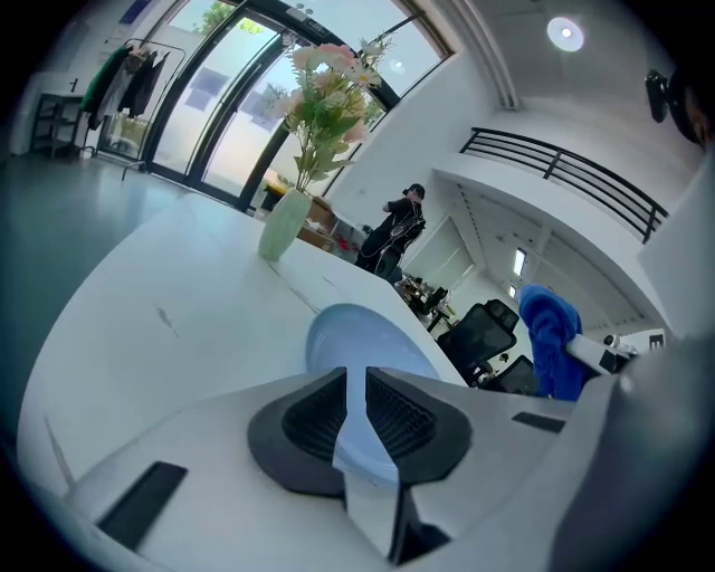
Please tell me the depth of pixel x=308, y=270 as seen from the camera.
A. 73.7 cm
B. 34.2 cm
C. 158.8 cm
D. 15.9 cm
B. 34.2 cm

Pixel x=210, y=211 is how far from the camera?
A. 44.7 cm
B. 25.3 cm
B. 25.3 cm

Determine whether pixel x=484, y=312 is located at a distance greater than 190 cm from the camera.
A. Yes
B. No
B. No

State how much farther from the camera pixel x=228, y=154 is than pixel x=358, y=294.
A. 188.5 cm
B. 105.3 cm
B. 105.3 cm

